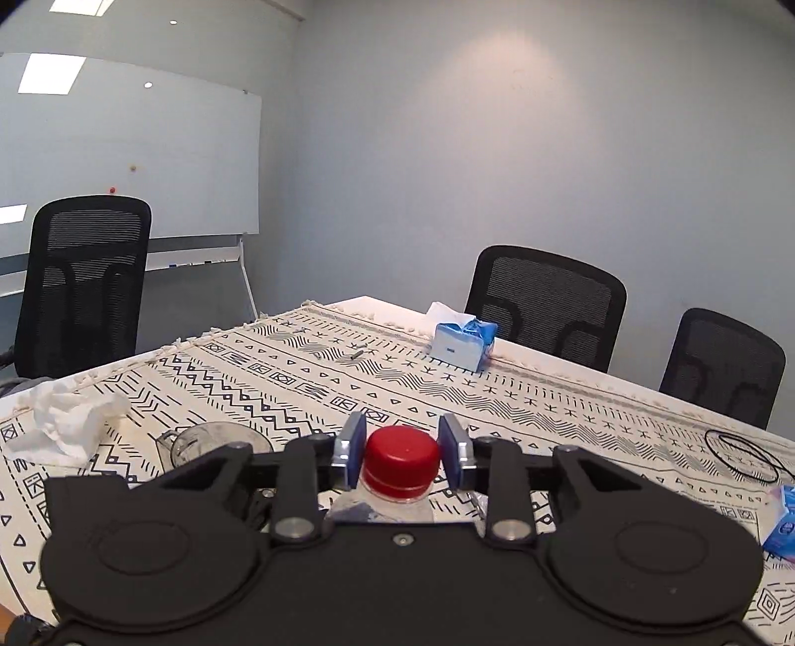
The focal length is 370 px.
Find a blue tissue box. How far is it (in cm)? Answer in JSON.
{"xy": [459, 346], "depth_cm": 69.1}
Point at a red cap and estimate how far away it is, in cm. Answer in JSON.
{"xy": [401, 456], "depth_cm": 11.7}
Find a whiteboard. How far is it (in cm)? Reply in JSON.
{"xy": [178, 144], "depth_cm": 140.4}
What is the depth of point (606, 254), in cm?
143.3
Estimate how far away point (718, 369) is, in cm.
82.4
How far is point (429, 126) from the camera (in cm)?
165.5
